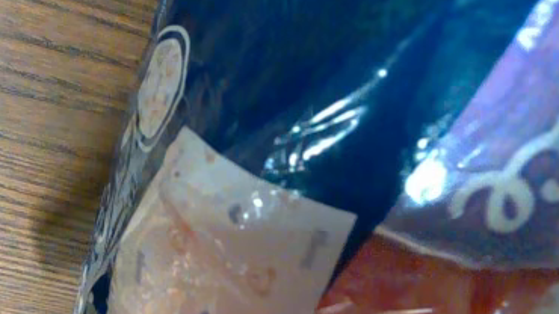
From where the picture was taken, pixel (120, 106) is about 9.8 cm away.
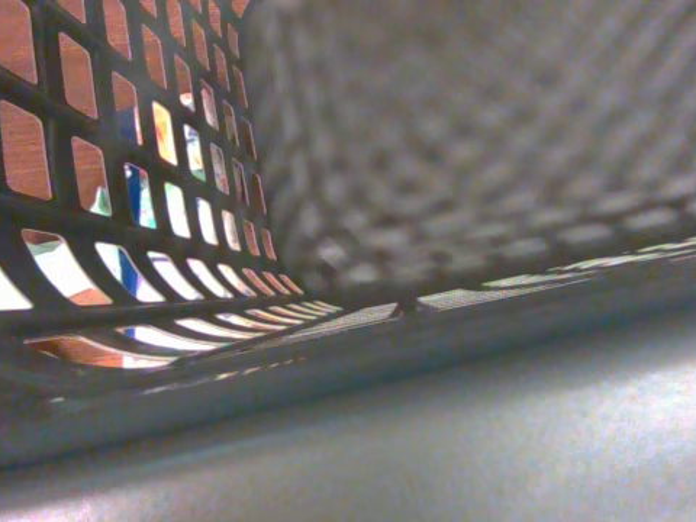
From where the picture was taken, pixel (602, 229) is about 27.3 cm away.
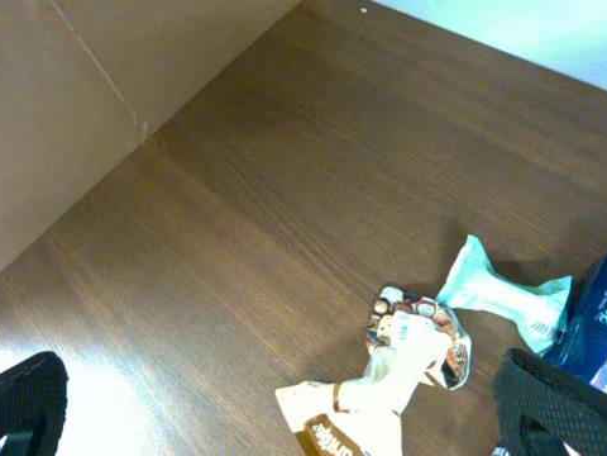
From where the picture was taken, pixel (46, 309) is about 52.1 cm away.
